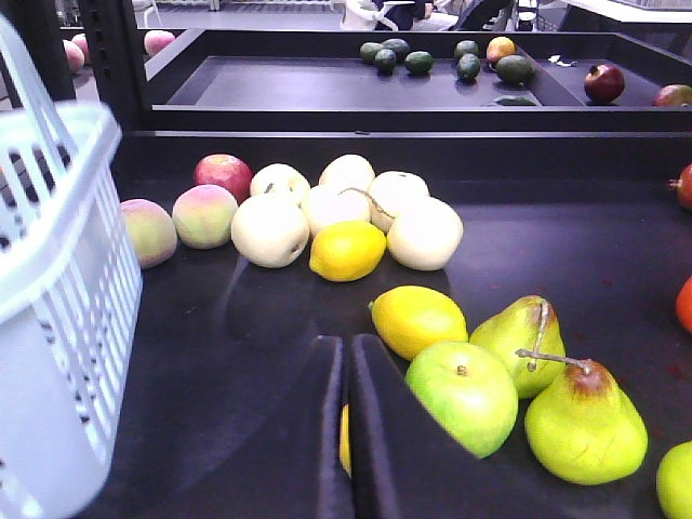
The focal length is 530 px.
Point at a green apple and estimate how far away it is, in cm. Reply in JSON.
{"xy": [674, 476], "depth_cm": 34.0}
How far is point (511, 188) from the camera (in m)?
0.81
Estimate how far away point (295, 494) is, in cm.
6.2
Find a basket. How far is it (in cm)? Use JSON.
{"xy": [70, 305], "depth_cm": 27.4}
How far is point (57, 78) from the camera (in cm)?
82.0
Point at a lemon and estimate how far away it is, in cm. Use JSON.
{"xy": [347, 249], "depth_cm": 55.9}
